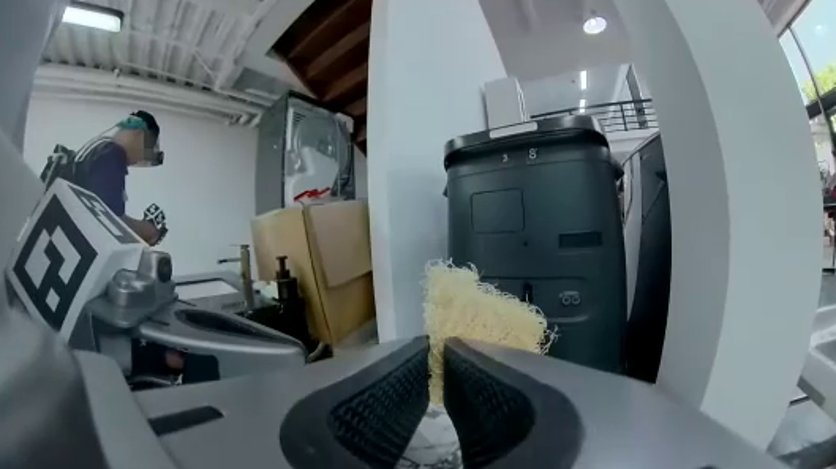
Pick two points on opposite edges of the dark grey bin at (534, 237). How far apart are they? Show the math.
Real size ≈ 53.7 cm
Opposite edges: (447, 250), (623, 241)
Apparent size = √((623 - 447)² + (250 - 241)²) = 176 px
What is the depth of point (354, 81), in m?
2.068
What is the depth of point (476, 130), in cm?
168.1
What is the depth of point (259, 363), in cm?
10.9
